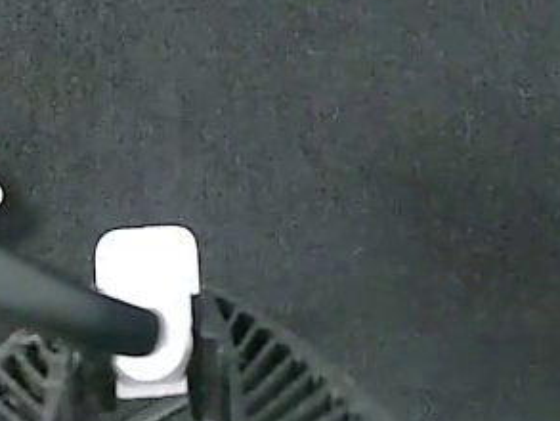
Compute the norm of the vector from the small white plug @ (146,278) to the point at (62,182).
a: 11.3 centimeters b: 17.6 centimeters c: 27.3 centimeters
a
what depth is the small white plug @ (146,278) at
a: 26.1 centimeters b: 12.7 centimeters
b
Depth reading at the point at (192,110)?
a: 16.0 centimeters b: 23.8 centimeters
b
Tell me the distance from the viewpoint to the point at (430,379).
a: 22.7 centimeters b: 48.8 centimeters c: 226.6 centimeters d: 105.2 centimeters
a
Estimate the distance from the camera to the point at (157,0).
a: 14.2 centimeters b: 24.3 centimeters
b
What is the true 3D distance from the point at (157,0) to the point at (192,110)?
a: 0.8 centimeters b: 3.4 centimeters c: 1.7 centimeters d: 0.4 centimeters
b
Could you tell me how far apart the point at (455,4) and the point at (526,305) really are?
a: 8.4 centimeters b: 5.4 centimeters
a
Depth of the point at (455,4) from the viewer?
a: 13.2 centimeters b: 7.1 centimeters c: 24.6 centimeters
c
